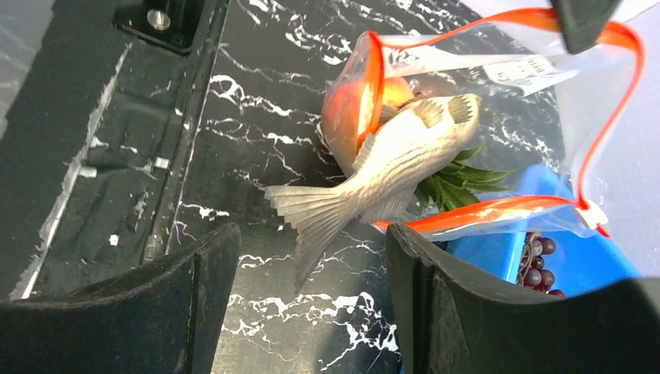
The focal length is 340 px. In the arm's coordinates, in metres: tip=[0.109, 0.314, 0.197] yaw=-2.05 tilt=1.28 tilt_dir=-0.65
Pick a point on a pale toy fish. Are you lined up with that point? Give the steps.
Pale toy fish: pixel (389, 165)
Spot straight below the gripper: (216, 273)
Error right in the picture ≈ 0.054 m
Error up in the picture ≈ 0.046 m
Picture right, in the arm's axes = (cos(yaw), sin(yaw)) = (cos(-2.05), sin(-2.05)) = (-0.461, -0.887)
Picture up, in the arm's axes = (-sin(yaw), cos(yaw)) = (0.887, -0.461)
Move = error right × picture right + error up × picture up = 0.054 × (-0.461, -0.887) + 0.046 × (0.887, -0.461) = (0.016, -0.069) m
Target = tip + move = (0.109, 0.314) + (0.016, -0.069) = (0.125, 0.245) m
Distance to move = √(0.016² + (-0.069)²) = 0.071 m
Lined up (within 0.02 m)? 0.071 ≥ 0.02, so no
